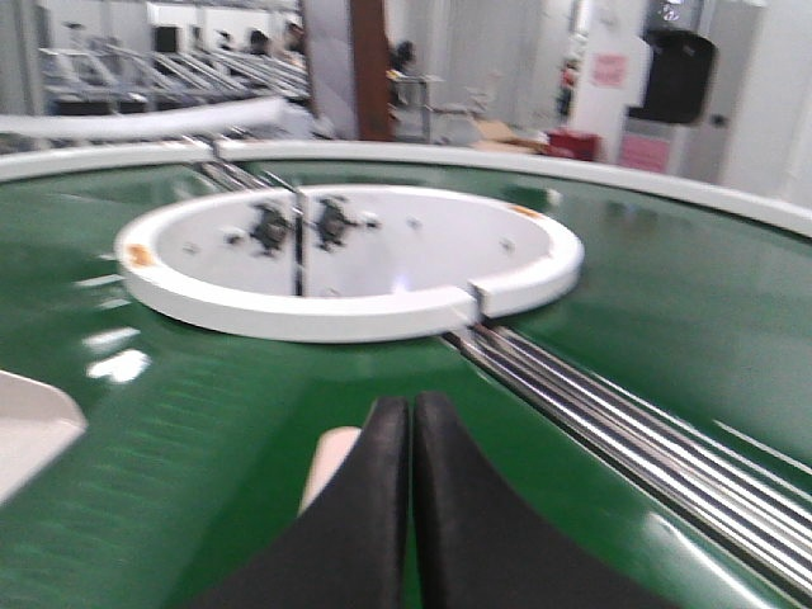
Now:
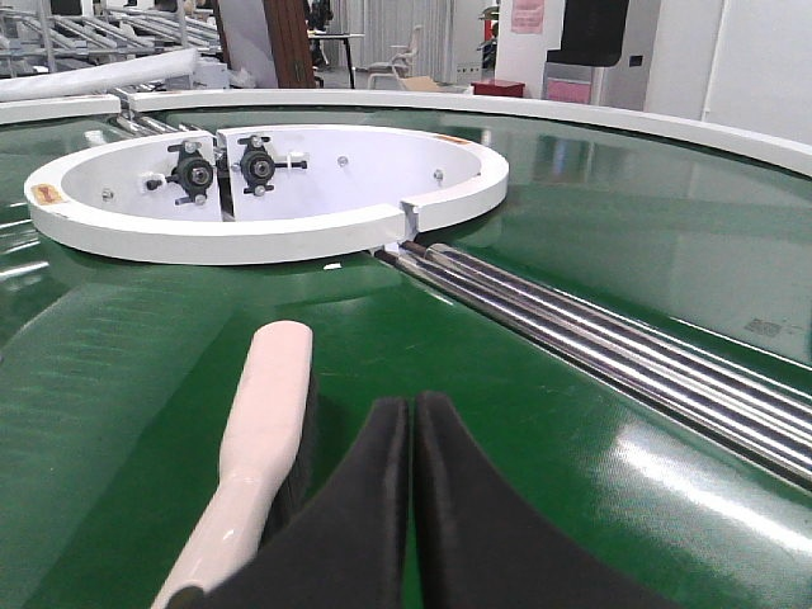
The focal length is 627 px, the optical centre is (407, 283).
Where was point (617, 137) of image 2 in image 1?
[695, 213]
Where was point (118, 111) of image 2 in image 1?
[208, 159]
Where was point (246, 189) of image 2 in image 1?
[320, 245]
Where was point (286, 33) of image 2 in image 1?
[368, 86]
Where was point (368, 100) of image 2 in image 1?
[443, 157]
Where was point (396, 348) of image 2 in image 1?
hidden
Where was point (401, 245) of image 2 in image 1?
[468, 327]
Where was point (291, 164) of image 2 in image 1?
[364, 224]
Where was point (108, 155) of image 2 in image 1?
[195, 213]
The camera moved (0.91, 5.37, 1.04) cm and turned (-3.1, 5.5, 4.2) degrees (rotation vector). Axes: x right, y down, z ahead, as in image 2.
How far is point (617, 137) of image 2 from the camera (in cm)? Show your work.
In image 1: (695, 213)
Lens distortion: small
Without the rotation = (695, 213) rotated by (3.1, -5.5, -4.2) degrees = (620, 164)
Disparity in y = 164 − 137 = 27 px
Pixels from centre = 164 − 283 = -119 px
Depth = (focal length × move down − pixels from centre × move ahead) / disparity = (627 × 5.37 − (-119) × 1.04) / 27 = (3366.99 − (-123.76)) / 27 = 3490.75 / 27 = 129.3 cm
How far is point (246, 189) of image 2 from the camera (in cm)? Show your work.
In image 1: (320, 245)
Lens distortion: small
Without the rotation = (320, 245) rotated by (3.1, -5.5, -4.2) degrees = (253, 219)
Disparity in y = 219 − 189 = 30 px
Pixels from centre = 219 − 283 = -64 px
Depth = (focal length × move down − pixels from centre × move ahead) / disparity = (627 × 5.37 − (-64) × 1.04) / 30 = (3366.99 − (-66.56)) / 30 = 3433.55 / 30 = 114.5 cm
